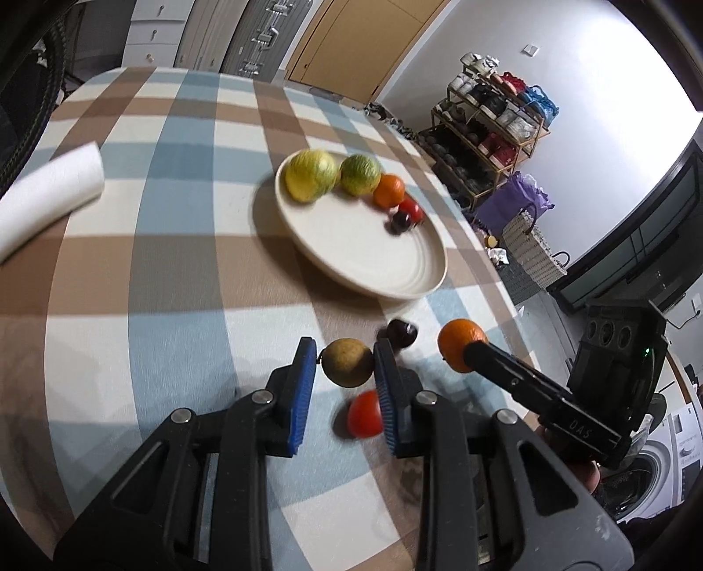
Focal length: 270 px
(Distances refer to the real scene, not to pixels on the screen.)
From the spot at pixel (441, 310) to the spot at pixel (559, 181) it is 1595 mm.
From the spot at pixel (415, 138) to the spot at pixel (327, 186) it is 1799 mm.
From the spot at pixel (243, 225) to the spot at pixel (432, 350) it is 202 mm.
Between the spot at pixel (306, 467) and the spot at pixel (441, 310), the one lying at greater depth is the spot at pixel (441, 310).
Between the spot at pixel (415, 138) and the spot at pixel (559, 181), the one lying at greater depth is the spot at pixel (415, 138).
